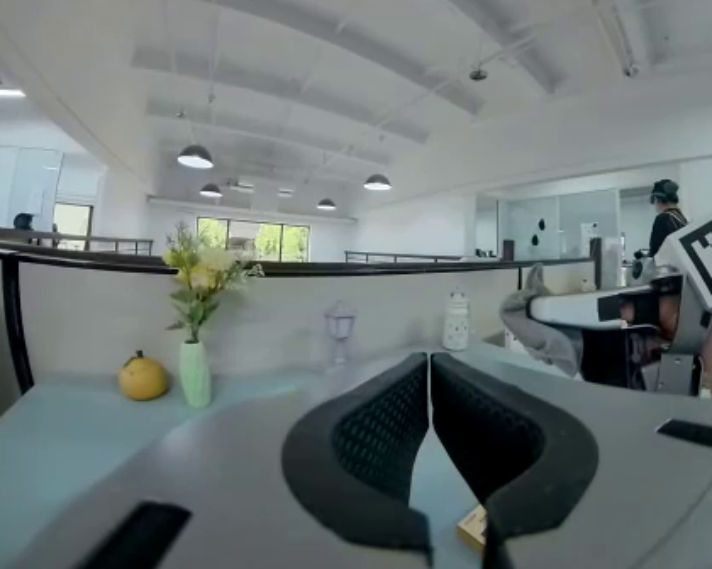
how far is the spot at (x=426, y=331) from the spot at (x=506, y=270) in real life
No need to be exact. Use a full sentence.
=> distance from the spot at (x=506, y=270) to the spot at (x=426, y=331) is roughly 0.5 m
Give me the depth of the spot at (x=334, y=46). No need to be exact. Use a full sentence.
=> Measured from the camera, the spot at (x=334, y=46) is 2.4 m away.
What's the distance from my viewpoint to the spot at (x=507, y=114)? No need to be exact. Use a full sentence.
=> From where the picture was taken, the spot at (x=507, y=114) is about 3.1 m away.
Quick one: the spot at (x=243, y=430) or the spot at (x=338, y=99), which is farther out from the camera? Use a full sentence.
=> Of the spot at (x=338, y=99) and the spot at (x=243, y=430), the more distant from the viewpoint is the spot at (x=338, y=99).
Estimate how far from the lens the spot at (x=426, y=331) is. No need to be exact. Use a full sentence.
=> The spot at (x=426, y=331) has a depth from the camera of 0.9 m.
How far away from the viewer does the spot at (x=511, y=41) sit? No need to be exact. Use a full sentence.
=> Seen from the camera, the spot at (x=511, y=41) lies at a depth of 1.7 m.
